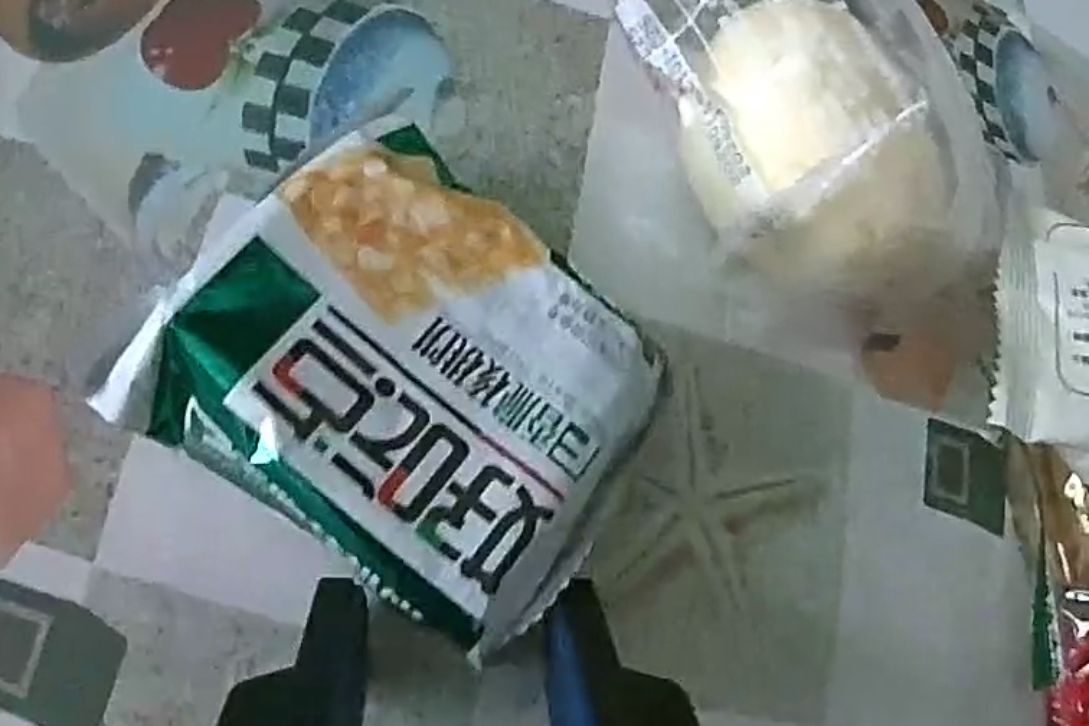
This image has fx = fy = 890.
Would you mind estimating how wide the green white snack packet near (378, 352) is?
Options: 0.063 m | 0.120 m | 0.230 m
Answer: 0.063 m
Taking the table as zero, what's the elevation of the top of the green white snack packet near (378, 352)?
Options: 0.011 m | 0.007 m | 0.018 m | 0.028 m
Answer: 0.028 m
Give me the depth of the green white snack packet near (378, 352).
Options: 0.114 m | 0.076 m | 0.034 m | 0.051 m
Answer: 0.114 m
